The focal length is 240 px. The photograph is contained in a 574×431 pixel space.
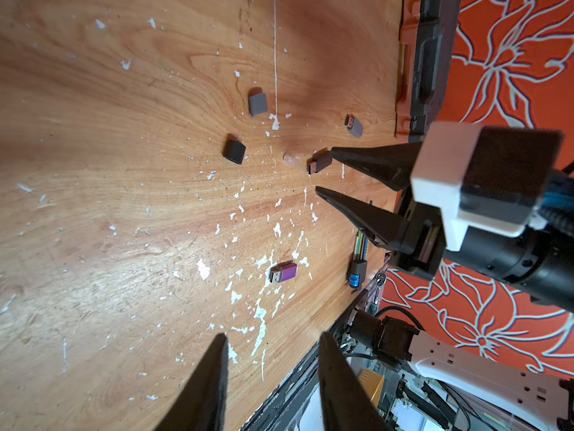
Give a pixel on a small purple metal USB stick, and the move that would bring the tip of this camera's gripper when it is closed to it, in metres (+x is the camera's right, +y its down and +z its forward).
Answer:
(283, 271), offset (0.000, 0.014, 0.190)

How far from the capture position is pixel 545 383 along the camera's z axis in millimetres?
383

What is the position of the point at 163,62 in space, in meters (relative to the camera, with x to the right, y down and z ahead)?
(-0.074, -0.085, 0.137)

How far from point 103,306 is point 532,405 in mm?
559

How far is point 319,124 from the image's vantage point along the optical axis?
0.945 feet

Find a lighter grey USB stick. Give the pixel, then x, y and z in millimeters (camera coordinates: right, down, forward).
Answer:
(353, 126), at (95, -120, 350)

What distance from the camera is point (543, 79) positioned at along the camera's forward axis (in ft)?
1.826

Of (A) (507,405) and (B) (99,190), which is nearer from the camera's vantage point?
(B) (99,190)

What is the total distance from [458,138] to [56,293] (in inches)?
8.78

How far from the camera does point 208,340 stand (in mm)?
224

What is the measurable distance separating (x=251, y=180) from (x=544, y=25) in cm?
75.8

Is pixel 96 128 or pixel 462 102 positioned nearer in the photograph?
pixel 96 128

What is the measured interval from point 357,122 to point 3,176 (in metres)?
0.360

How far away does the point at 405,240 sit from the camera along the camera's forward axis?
0.209 meters

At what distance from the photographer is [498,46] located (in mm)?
588

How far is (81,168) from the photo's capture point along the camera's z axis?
11.8cm

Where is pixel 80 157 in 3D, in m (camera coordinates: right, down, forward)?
(-0.106, -0.028, 0.116)

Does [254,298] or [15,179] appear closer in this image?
[15,179]

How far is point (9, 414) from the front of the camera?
0.118 meters
